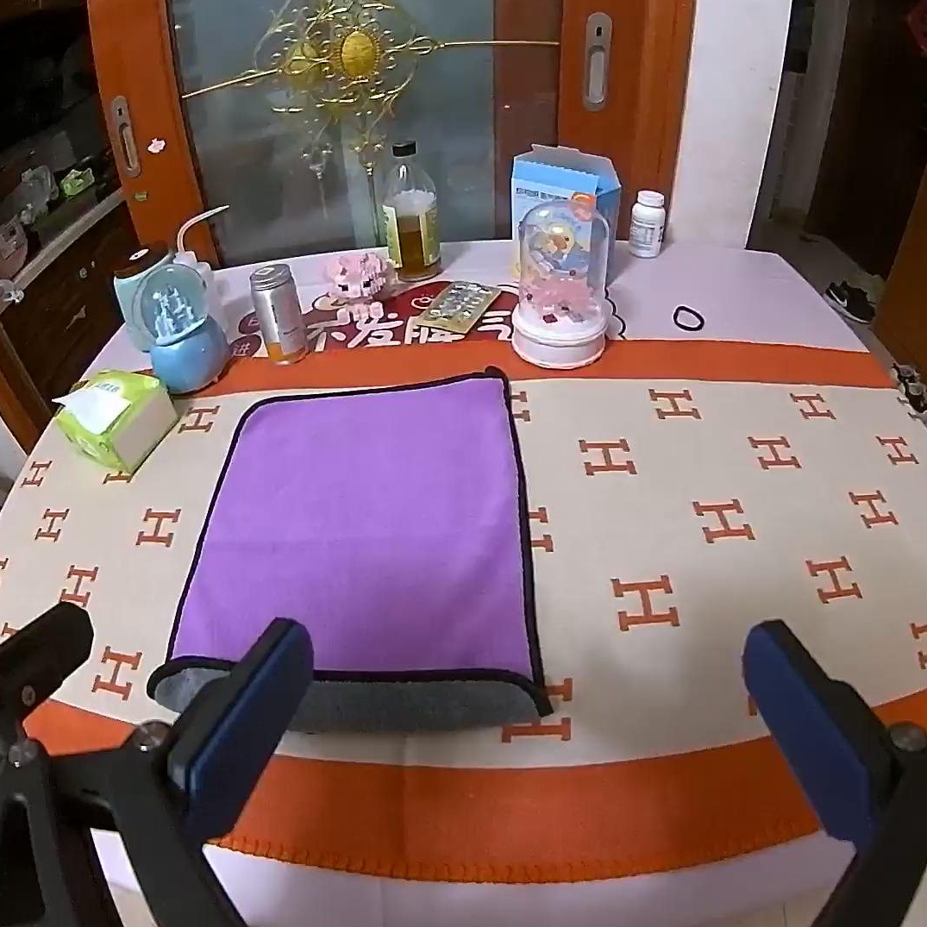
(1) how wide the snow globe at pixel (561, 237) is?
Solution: around 0.088 meters
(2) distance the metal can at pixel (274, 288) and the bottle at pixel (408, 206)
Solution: around 0.219 meters
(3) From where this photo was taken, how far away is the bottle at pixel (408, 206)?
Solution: around 0.616 meters
